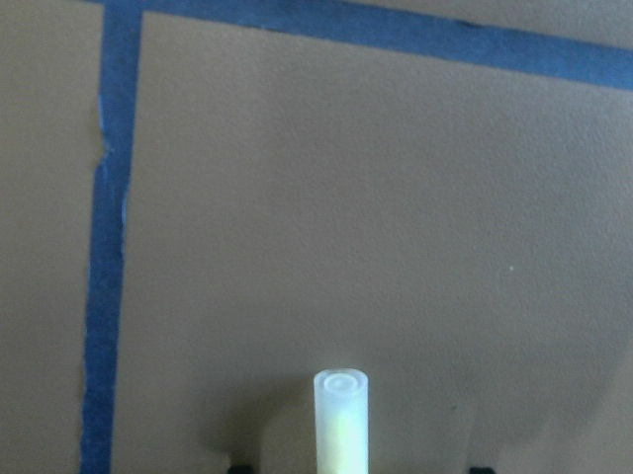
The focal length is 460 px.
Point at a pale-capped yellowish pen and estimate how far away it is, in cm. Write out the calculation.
Position in the image: (342, 426)
Opposite edges: (315, 421), (368, 420)
Size in pixels = sqrt((368 - 315)^2 + (421 - 420)^2) = 53 px
Actual size ≈ 1.6 cm
Distance from the camera = focal length * actual size / size in pixels = 460 * 1.6 / 53 = 13.9 cm
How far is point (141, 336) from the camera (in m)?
0.14
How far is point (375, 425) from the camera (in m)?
0.14
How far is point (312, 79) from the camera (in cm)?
12.3
